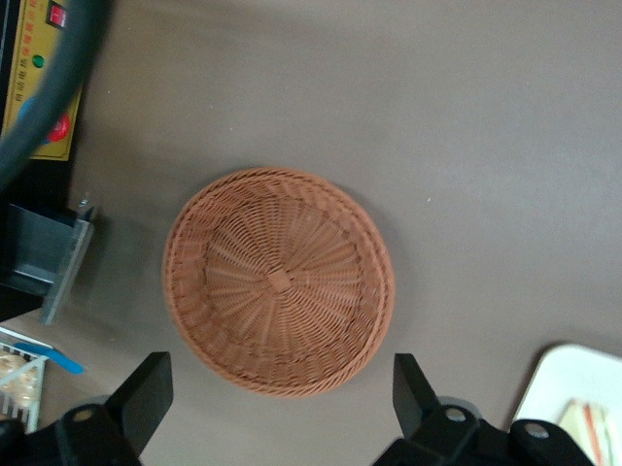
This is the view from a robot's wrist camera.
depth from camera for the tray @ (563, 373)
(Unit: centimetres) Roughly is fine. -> 46
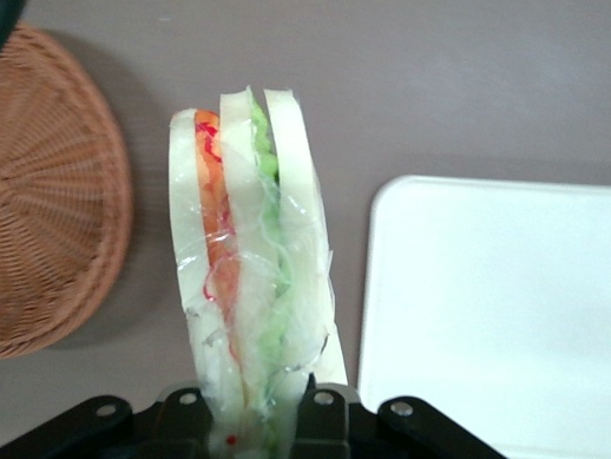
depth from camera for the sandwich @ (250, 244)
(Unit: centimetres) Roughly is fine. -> 13
